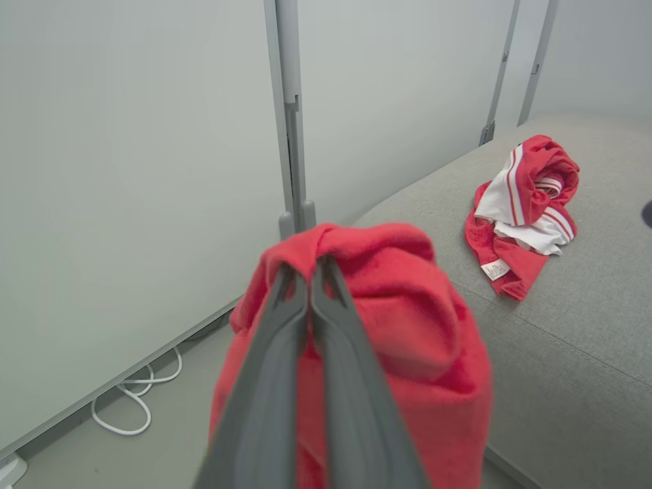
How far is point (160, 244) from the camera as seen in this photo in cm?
60.1

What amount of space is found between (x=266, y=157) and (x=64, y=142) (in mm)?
355

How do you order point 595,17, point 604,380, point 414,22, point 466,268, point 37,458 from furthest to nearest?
point 595,17
point 414,22
point 37,458
point 466,268
point 604,380

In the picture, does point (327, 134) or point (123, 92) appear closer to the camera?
point (123, 92)

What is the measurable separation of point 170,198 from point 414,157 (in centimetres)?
83.8

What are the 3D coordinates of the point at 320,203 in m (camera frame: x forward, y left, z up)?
(0.897, 0.013, 0.112)

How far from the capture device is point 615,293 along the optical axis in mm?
388

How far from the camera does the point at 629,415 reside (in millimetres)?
329

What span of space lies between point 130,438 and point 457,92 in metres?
1.347

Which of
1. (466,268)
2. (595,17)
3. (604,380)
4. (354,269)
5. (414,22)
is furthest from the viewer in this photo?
(595,17)

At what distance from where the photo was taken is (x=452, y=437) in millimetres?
98

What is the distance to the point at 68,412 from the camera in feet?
1.949

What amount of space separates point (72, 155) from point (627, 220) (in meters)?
0.813

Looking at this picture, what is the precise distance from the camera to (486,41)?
1.156m

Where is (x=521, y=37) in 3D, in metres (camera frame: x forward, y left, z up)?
(1.216, -0.737, 0.778)

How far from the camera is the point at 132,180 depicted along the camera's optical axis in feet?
1.708

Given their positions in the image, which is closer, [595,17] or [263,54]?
[263,54]

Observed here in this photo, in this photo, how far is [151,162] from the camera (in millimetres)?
531

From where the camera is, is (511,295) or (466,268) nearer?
(511,295)

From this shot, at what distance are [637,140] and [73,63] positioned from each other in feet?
3.723

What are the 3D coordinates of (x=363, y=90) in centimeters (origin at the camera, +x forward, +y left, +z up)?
(82.2, -9.3, 38.7)

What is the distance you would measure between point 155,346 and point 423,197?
0.614 m

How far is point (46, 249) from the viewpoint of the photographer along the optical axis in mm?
469
